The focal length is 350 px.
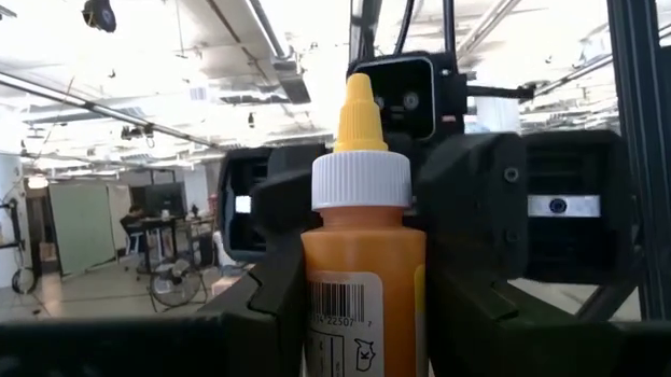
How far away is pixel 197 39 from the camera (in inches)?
152.95

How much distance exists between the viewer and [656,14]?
398 millimetres

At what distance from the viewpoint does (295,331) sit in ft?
0.246

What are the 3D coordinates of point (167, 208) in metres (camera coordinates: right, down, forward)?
(-2.546, 0.303, 5.275)

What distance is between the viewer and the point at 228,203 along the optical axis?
0.191m

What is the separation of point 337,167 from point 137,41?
4528 millimetres

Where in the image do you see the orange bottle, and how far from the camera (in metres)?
[365,262], 0.079 metres

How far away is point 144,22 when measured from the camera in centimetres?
347.2

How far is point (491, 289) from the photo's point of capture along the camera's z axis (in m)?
0.069

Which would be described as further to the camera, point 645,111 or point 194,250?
point 194,250

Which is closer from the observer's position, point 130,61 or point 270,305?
point 270,305

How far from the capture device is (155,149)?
540.9 cm

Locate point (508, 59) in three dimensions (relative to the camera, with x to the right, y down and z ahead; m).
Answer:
(2.215, -1.644, 4.425)

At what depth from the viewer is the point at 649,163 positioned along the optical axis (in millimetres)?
391

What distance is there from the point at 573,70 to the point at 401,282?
5051mm

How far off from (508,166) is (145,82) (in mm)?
5235

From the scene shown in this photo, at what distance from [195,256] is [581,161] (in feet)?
17.963

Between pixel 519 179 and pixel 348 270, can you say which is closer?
pixel 348 270
